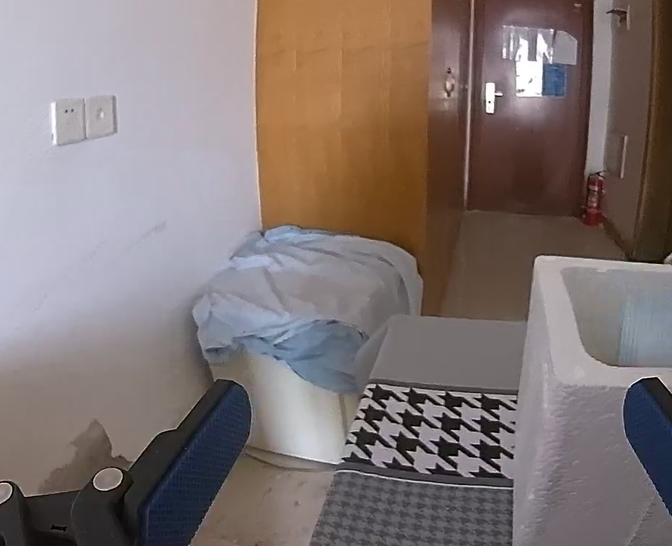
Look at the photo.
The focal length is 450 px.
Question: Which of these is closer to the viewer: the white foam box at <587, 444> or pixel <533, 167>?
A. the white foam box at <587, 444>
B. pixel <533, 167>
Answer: A

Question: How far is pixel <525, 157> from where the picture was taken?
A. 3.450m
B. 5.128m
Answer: A

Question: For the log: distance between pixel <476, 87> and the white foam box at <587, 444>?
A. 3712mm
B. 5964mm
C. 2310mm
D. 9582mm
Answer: A

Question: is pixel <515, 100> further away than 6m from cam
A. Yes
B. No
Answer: B

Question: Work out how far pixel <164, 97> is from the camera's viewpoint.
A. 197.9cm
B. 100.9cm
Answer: B

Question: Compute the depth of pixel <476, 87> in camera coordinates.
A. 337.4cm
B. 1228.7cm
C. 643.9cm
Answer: A

